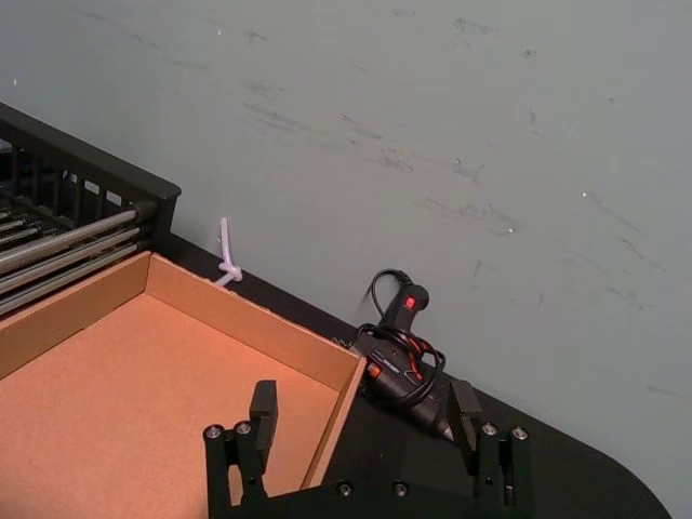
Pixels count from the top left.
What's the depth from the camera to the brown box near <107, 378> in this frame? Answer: Depth: 27.6 centimeters.
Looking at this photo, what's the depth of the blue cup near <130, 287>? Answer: I can't spot any blue cup.
